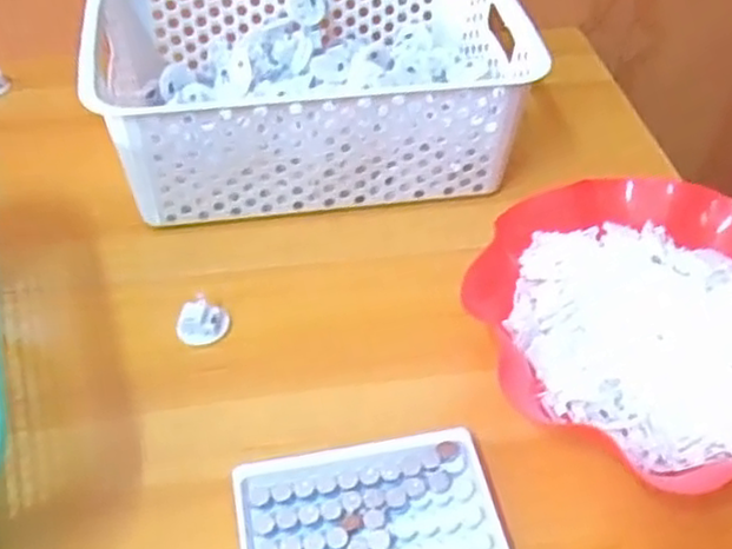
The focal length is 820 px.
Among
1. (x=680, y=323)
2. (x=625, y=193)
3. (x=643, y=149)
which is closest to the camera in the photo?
(x=680, y=323)

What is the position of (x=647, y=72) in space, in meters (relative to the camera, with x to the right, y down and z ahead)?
(0.307, -0.221, 0.885)

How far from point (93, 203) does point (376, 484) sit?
332mm

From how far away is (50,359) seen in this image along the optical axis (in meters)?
0.515

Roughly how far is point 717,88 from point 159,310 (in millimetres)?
684

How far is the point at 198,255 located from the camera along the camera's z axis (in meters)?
0.587

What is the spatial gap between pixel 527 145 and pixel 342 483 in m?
0.370

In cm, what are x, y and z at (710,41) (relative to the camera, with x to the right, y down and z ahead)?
(37.1, -25.1, 87.3)

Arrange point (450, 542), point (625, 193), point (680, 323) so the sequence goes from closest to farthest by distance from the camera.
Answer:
point (450, 542)
point (680, 323)
point (625, 193)

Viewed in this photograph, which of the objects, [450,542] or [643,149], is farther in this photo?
[643,149]

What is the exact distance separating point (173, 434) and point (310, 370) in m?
0.091

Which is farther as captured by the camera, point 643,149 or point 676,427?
point 643,149

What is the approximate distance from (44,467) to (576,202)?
361 millimetres

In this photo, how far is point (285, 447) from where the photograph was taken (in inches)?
18.98

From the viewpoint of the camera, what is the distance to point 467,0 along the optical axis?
0.694 metres

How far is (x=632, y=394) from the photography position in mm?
476

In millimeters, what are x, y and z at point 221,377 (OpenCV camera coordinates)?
(-90, 64, 508)

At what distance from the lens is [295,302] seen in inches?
21.26

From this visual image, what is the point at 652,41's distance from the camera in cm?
86.9

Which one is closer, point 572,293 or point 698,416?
point 698,416

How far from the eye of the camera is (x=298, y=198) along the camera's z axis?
23.37 inches

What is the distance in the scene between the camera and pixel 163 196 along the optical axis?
563 mm

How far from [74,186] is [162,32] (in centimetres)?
14.8
